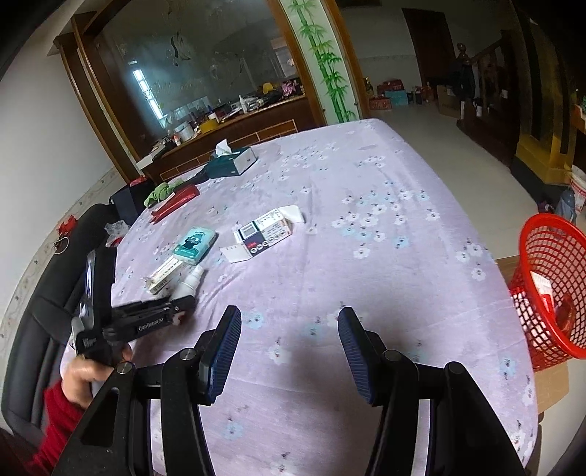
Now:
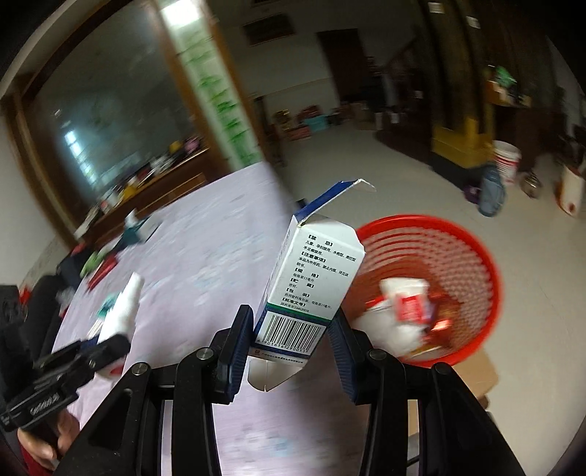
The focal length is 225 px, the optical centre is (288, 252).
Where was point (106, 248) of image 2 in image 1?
[177, 179]
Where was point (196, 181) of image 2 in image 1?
[287, 127]
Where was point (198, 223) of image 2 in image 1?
[320, 164]
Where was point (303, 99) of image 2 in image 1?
[386, 72]
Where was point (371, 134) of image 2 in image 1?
[454, 121]
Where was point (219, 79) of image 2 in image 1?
[323, 29]
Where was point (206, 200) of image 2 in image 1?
[319, 142]
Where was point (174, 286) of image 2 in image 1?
[306, 229]
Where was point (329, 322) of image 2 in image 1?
on the gripper
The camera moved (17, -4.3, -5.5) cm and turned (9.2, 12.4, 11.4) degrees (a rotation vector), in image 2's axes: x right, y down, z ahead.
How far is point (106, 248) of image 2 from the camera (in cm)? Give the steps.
Match in image 1: (177, 179)
Lens distortion: too large to triangulate
Estimated depth ≈ 75.5 cm
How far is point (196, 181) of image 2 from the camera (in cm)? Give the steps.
Match in image 1: (287, 127)
Lens distortion: too large to triangulate
Estimated depth ≈ 113.2 cm
